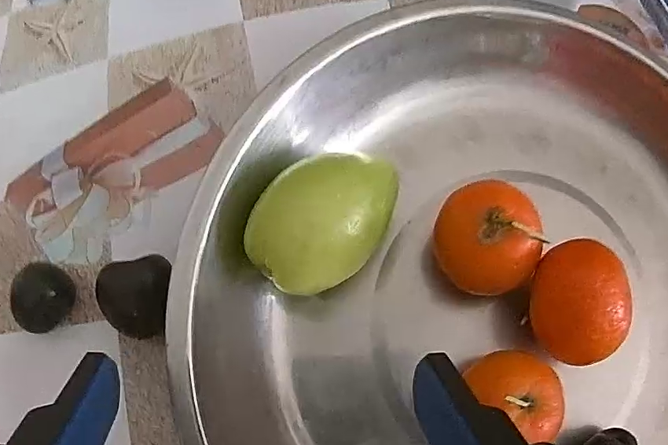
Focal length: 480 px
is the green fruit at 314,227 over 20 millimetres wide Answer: Yes.
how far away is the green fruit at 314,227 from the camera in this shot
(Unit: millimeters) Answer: 139
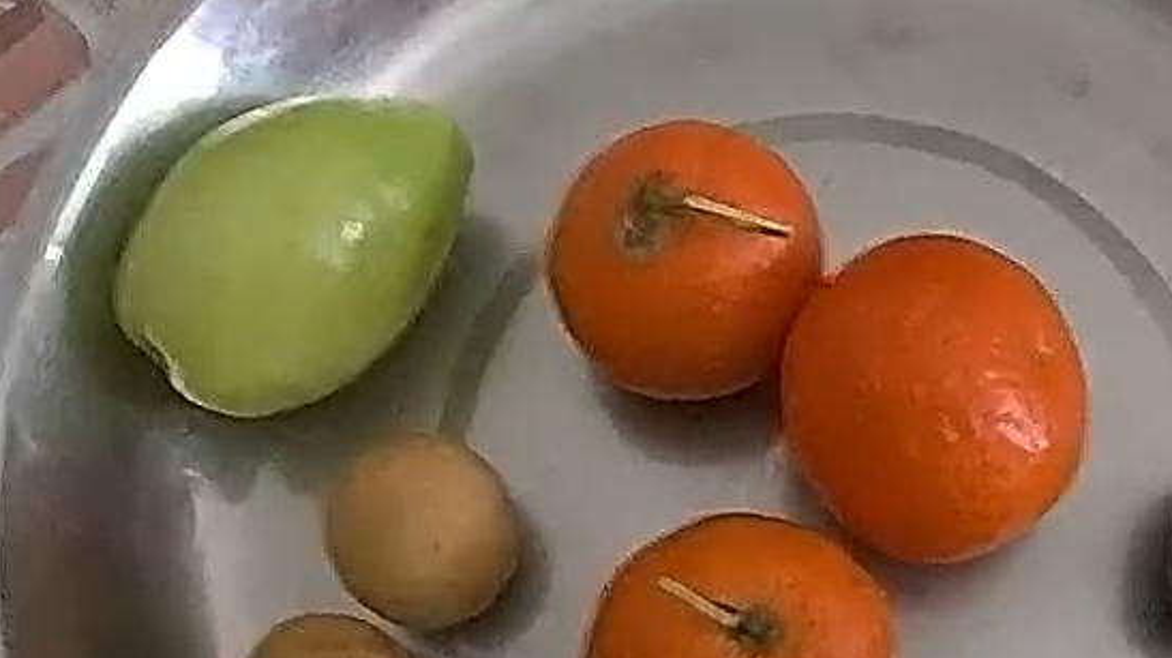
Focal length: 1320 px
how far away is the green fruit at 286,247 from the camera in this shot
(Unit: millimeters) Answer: 169
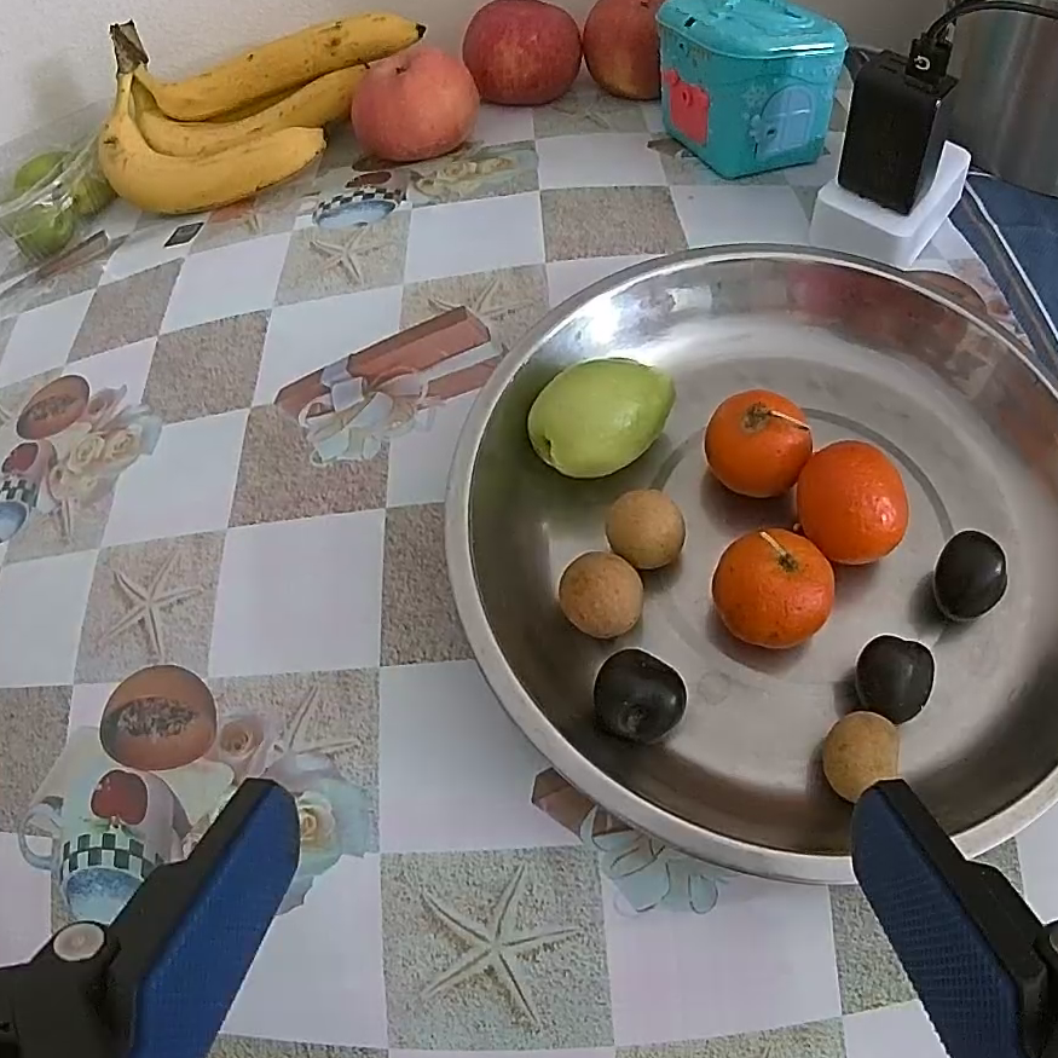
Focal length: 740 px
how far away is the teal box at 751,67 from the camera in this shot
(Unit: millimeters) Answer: 279
